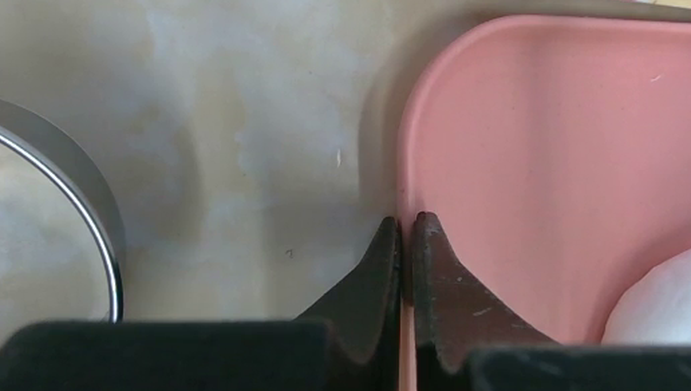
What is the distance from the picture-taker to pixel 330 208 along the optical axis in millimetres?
148

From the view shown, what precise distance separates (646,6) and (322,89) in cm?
10.2

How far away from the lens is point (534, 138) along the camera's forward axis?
0.16 metres

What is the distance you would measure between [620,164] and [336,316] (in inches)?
4.71

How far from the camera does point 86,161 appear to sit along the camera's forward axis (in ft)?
0.43

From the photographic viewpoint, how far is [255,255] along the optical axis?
0.15 m

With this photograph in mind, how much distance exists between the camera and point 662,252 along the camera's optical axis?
17.7cm

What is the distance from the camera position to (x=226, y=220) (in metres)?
0.14

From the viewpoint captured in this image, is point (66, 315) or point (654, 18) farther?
point (654, 18)

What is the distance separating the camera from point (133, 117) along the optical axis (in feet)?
0.43

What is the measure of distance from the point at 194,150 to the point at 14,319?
5.2 cm

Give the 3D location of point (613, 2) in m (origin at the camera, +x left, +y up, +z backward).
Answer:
(-0.078, 0.057, -0.158)

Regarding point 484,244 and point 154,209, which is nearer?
point 154,209

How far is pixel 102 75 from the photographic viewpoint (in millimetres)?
129

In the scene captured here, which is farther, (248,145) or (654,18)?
(654,18)

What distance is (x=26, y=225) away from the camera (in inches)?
5.18

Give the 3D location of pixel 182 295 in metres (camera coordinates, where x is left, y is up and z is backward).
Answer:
(0.038, -0.023, -0.143)

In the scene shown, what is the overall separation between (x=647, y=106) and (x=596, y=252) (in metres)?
0.05

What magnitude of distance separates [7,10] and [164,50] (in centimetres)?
3.0

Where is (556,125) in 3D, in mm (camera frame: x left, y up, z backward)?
(-60, 20, -158)
